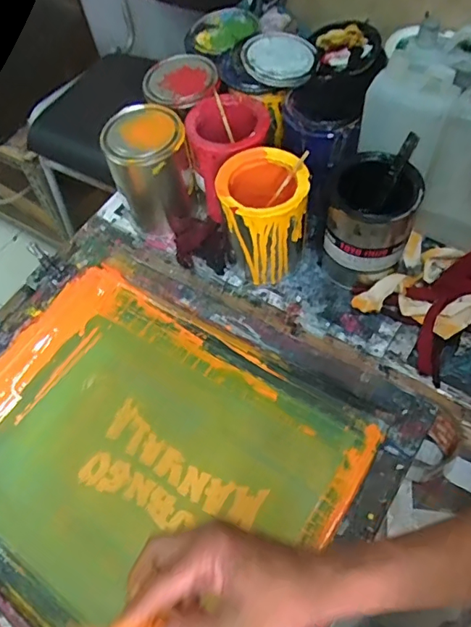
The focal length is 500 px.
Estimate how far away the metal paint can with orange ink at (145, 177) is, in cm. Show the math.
Opposite edges: (121, 109), (169, 231)
True size ~ 18.6 cm
Apparent size = sqrt((169 - 121)**2 + (231 - 109)**2) = 131 px
Depth = focal length * true size / apparent size = 500 * 18.6 / 131 = 71.0 cm
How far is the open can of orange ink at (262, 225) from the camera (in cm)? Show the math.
Opposite edges: (262, 146), (262, 285)
True size ~ 18.2 cm
Apparent size = 285 - 146 = 139 px
Depth = focal length * true size / apparent size = 500 * 18.2 / 139 = 65.5 cm
